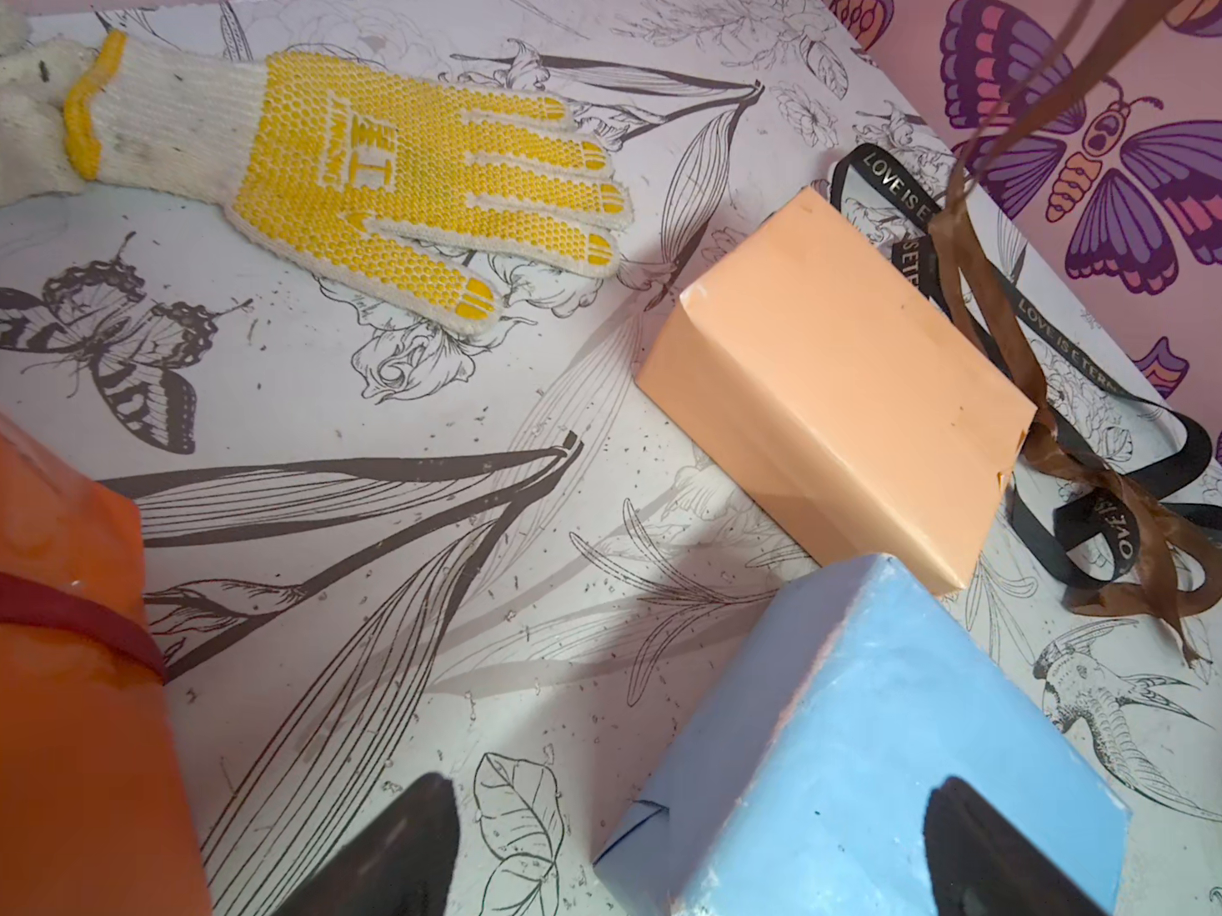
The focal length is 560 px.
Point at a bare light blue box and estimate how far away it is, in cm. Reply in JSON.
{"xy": [868, 778], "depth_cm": 17.0}
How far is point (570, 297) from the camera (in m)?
0.292
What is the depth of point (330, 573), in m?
0.206
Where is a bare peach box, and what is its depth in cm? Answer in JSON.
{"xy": [830, 380], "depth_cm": 24.9}
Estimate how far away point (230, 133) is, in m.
0.243
